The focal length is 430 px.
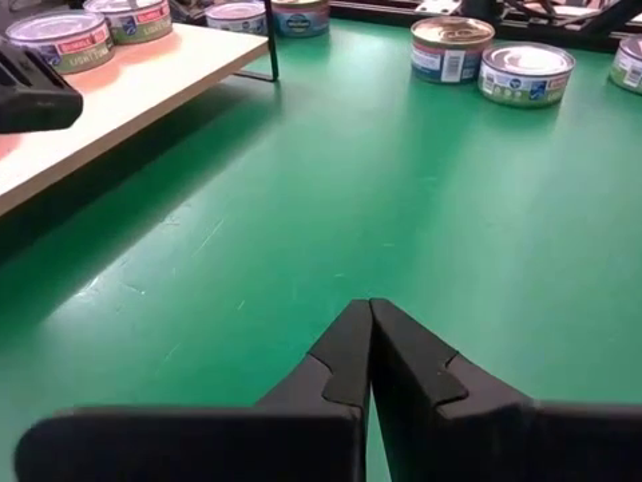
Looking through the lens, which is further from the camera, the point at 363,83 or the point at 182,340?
the point at 363,83

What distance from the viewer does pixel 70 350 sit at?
238mm

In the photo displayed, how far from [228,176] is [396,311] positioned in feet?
0.925

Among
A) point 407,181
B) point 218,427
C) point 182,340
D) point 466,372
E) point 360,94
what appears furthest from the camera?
point 360,94

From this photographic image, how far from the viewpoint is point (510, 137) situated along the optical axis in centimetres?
37.2

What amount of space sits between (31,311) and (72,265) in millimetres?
38

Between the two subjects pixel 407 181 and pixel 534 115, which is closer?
pixel 407 181

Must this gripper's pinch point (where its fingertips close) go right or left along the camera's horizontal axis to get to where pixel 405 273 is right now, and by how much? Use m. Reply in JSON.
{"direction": "right", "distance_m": 0.039}

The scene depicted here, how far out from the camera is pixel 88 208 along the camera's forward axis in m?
0.332

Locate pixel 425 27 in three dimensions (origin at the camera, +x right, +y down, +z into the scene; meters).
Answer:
(0.114, -0.230, 0.464)

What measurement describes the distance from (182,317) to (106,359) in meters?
0.044

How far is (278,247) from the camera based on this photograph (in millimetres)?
288

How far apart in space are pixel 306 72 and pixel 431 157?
0.711 feet

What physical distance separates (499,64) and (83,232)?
389mm

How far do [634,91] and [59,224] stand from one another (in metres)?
0.532

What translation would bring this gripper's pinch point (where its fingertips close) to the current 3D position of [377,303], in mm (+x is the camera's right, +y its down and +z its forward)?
(0, -6, -8)

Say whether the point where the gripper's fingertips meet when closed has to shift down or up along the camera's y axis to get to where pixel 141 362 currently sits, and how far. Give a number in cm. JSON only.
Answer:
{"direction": "down", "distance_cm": 4.4}

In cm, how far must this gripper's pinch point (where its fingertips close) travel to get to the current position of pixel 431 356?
3.8

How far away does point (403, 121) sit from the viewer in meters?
0.403

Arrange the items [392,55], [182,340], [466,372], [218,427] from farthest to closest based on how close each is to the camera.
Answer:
[392,55], [182,340], [466,372], [218,427]

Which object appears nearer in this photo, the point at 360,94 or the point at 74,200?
the point at 74,200

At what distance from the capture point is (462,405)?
5.7 centimetres

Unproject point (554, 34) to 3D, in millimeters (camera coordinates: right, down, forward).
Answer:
(285, -252, 517)

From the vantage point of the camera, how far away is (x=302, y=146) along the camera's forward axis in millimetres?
380

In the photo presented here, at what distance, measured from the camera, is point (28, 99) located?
189 mm

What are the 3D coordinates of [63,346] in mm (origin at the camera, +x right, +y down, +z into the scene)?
(-141, 58, 240)

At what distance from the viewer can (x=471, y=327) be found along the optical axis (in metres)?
0.232
